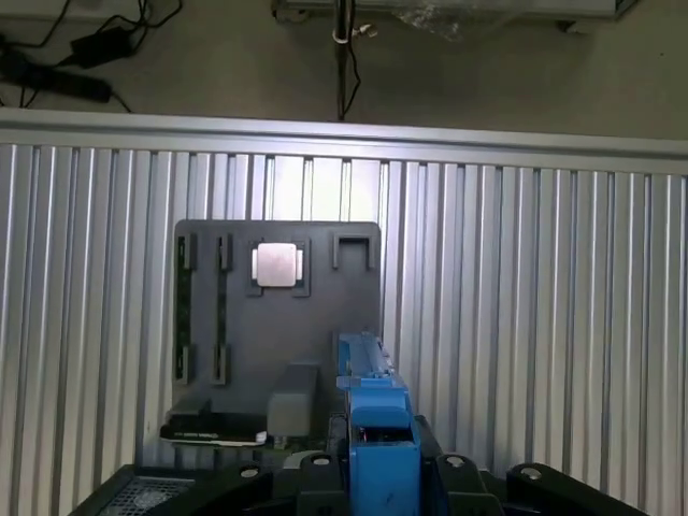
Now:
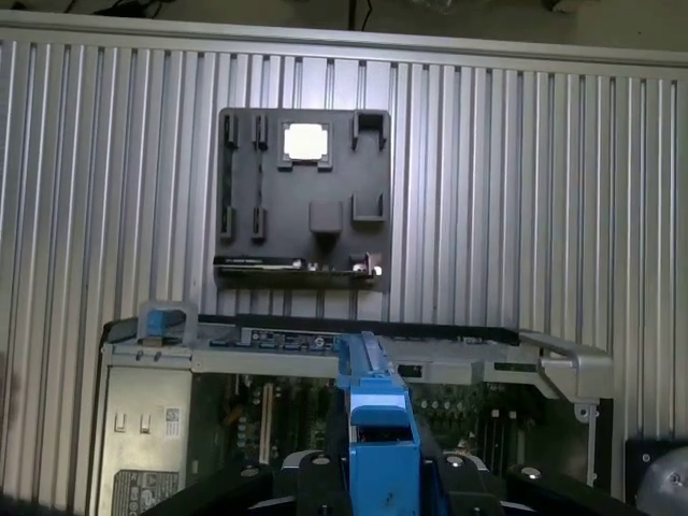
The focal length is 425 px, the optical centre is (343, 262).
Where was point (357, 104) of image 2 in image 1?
[340, 213]
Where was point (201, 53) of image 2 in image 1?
[155, 152]
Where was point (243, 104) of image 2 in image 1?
[204, 214]
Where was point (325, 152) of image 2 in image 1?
[300, 277]
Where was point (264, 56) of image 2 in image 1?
[230, 155]
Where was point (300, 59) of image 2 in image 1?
[272, 157]
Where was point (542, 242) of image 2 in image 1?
[560, 377]
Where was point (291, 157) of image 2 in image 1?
[260, 284]
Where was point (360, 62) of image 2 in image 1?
[344, 161]
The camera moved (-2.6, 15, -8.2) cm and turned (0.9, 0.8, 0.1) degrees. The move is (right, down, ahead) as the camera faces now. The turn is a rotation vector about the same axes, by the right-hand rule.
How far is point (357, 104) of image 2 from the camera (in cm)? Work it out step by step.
Match in image 1: (340, 213)
Lens distortion: small
Without the rotation = (340, 213) rotated by (-0.9, -0.8, -0.1) degrees = (334, 220)
Shift in y = 220 - 104 = 116 px
Pixels from centre = 220 - 262 = -42 px
Depth = (focal length × move down - pixels from centre × move ahead) / shift = (425 × 15 - (-42) × (-8.2)) / 116 = (6375 - 344.4) / 116 = 6030.6 / 116 = 52.0 cm
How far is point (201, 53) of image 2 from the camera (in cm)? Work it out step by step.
Match in image 1: (155, 152)
Lens distortion: small
Without the rotation = (155, 152) rotated by (-0.9, -0.8, -0.1) degrees = (148, 159)
Shift in y = 159 - 53 = 106 px
Pixels from centre = 159 - 262 = -103 px
Depth = (focal length × move down - pixels from centre × move ahead) / shift = (425 × 15 - (-103) × (-8.2)) / 106 = (6375 - 844.6) / 106 = 5530.4 / 106 = 52.2 cm
